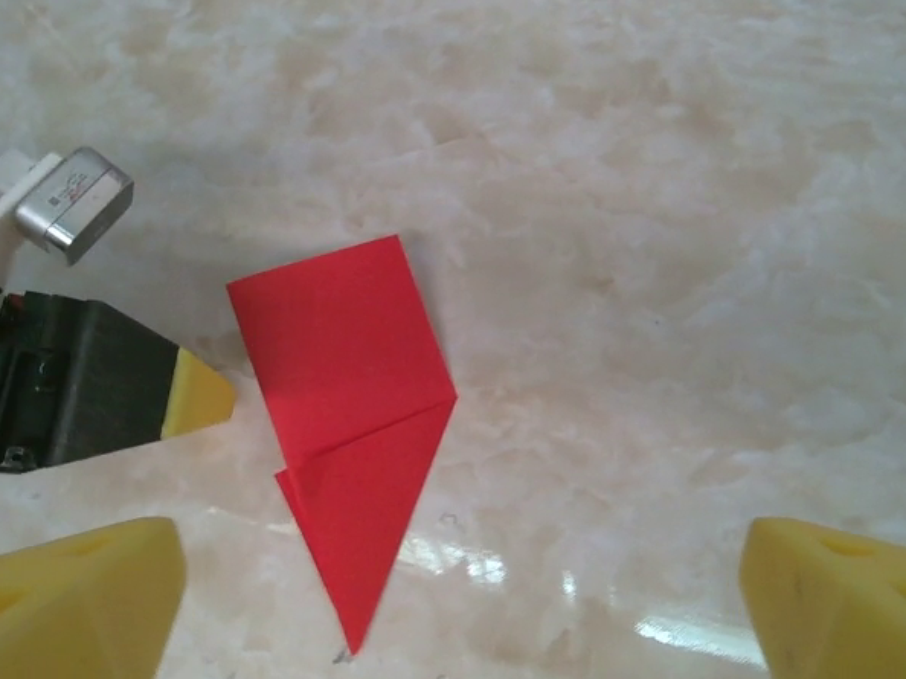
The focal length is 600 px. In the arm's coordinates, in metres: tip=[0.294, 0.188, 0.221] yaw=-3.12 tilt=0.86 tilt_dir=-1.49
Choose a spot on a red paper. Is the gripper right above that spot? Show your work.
Red paper: pixel (354, 379)
Spot straight below the gripper: (495, 570)
Error right in the image ≈ -0.072 m
Error up in the image ≈ 0.095 m
Image right, in the arm's axes = (cos(yaw), sin(yaw)) = (cos(-3.12), sin(-3.12)) = (-1.000, -0.022)
Image up, in the arm's axes = (-sin(yaw), cos(yaw)) = (0.022, -1.000)
Move = error right · image right + error up · image up = -0.072 · (-1.000, -0.022) + 0.095 · (0.022, -1.000) = (0.074, -0.093) m
New position = tip + move = (0.294, 0.188) + (0.074, -0.093) = (0.368, 0.095) m
Length of the move = √(0.074² + (-0.093)²) = 0.119 m
Lined up (within 0.02 m)? 0.119 ≥ 0.02, so no
